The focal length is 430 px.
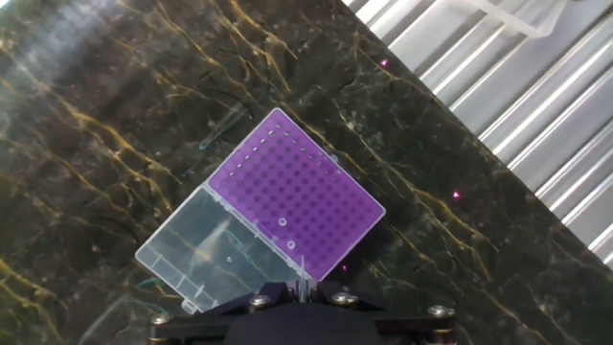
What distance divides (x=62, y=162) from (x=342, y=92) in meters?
0.24

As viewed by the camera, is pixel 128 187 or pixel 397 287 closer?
pixel 128 187

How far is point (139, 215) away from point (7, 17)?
18.7cm

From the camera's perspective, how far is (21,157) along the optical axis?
0.35m

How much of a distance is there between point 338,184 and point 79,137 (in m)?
0.22

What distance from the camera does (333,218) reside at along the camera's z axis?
1.106 ft

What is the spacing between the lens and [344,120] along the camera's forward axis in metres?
0.37

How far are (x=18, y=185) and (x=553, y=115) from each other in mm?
463

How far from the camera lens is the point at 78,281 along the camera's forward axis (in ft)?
1.21

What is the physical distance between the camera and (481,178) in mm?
390

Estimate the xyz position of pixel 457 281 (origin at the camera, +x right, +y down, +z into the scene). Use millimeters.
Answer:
(136, 104, 399)

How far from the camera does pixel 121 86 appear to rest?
35.5cm

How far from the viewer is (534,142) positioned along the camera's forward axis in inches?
15.40

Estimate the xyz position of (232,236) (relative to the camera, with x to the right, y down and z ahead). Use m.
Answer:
(-0.067, 0.059, 0.374)

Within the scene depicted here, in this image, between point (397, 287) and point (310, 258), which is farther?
point (397, 287)

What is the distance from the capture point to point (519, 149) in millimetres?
391

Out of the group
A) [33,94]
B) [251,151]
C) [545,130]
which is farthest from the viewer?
[545,130]

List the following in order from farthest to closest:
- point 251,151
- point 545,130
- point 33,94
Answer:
1. point 545,130
2. point 33,94
3. point 251,151

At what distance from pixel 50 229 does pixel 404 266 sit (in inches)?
12.07

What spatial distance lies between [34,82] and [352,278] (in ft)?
1.02

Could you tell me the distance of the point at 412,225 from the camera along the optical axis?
0.39 meters

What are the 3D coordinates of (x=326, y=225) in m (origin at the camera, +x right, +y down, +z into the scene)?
(0.013, 0.045, 0.337)

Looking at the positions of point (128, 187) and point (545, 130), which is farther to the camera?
point (545, 130)
